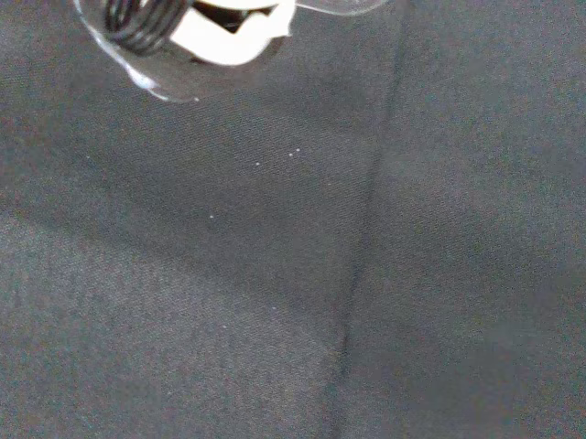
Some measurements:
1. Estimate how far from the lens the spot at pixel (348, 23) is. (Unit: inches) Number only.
8.7
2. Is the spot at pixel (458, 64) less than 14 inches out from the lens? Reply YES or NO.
YES
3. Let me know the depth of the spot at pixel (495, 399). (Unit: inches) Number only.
8.0
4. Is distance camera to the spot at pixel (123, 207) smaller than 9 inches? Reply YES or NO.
YES
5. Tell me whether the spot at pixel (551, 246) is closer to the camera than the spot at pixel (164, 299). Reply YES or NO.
NO
